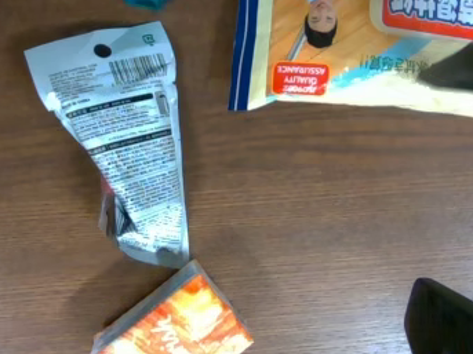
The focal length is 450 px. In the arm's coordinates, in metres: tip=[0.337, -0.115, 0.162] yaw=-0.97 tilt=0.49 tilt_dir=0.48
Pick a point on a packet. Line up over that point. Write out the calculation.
Packet: pixel (104, 70)
Where the gripper would land: (170, 217)
Gap right in the image ≈ -0.036 m
Gap up in the image ≈ 0.078 m
Image right, in the arm's axes = (cos(yaw), sin(yaw)) = (cos(-0.97), sin(-0.97)) = (0.565, -0.825)
Image up, in the arm's axes = (-sin(yaw), cos(yaw)) = (0.825, 0.565)
Move = gap right × image right + gap up × image up = -0.036 × (0.565, -0.825) + 0.078 × (0.825, 0.565) = (0.044, 0.074) m
Target = tip + move = (0.337, -0.115) + (0.044, 0.074) = (0.381, -0.041) m
Length of the move = √(0.044² + 0.074²) = 0.086 m
Lined up already (within 0.02 m)? 0.086 ≥ 0.02, so no
